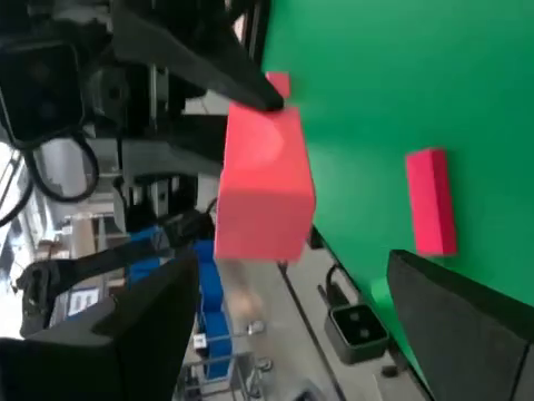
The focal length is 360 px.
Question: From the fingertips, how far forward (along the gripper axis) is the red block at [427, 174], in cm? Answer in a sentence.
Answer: Counting only the direction the gripper points, the red block at [427, 174] is ahead of the jaw tips by 15 centimetres.

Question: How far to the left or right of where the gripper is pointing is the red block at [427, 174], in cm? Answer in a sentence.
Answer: Measured left/right from the fingertips, the red block at [427, 174] sits 11 centimetres to the right.

